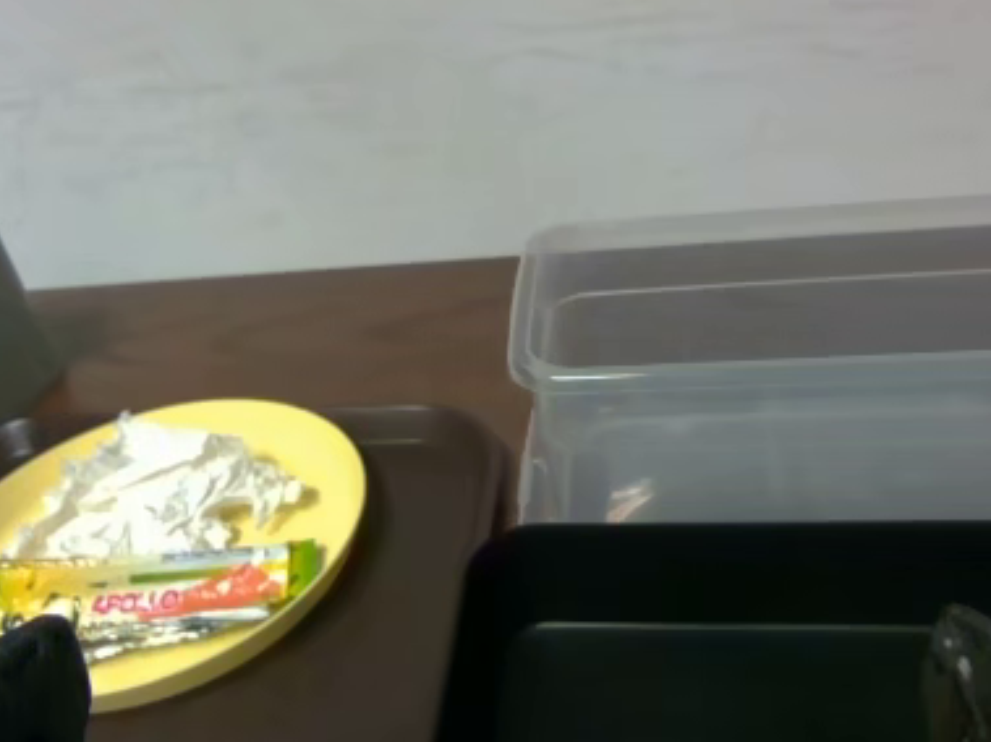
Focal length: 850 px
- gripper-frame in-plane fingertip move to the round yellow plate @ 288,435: left: 3.8 in, then down: 4.9 in
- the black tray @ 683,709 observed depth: 11.0 in
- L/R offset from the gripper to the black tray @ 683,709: right: 2.5 in
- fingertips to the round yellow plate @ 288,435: 13.0 in
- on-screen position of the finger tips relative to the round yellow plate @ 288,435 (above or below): below
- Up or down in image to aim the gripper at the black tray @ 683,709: down
